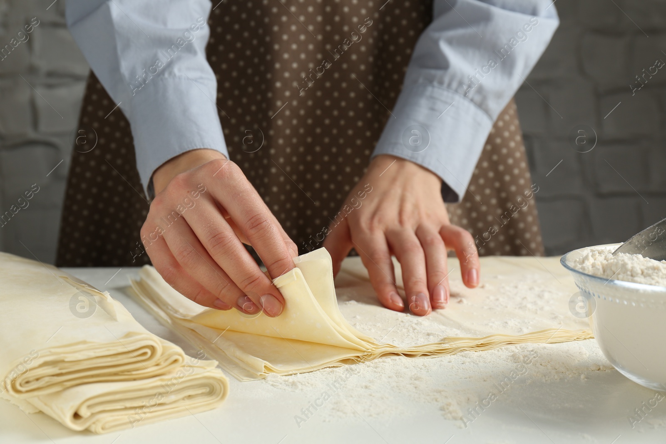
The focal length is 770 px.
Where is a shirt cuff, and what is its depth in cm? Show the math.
Pixel: (438, 135)
Edge pixels: (398, 100), (475, 167)
Apparent size = sqrt((475 - 398)^2 + (167 - 100)^2) = 102 px
Physical size ≈ 10.5 cm
Distance = focal length * physical size / apparent size = 770 * 10.5 / 102 = 79.3 cm
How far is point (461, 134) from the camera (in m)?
0.798
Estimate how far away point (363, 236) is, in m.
0.725
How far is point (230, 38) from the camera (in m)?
0.872
